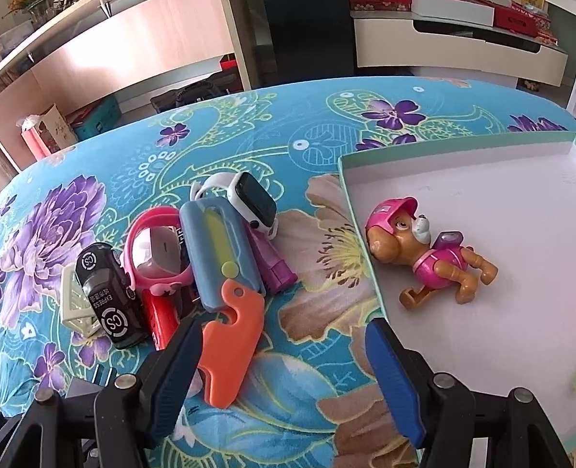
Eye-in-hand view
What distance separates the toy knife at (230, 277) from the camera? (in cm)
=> 16.7 cm
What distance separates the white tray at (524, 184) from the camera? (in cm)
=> 19.9 cm
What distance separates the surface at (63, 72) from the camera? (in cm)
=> 105.6 cm
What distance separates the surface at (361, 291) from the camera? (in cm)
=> 17.7 cm
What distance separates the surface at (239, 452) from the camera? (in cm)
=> 12.4 cm
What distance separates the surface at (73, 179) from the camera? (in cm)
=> 32.3 cm
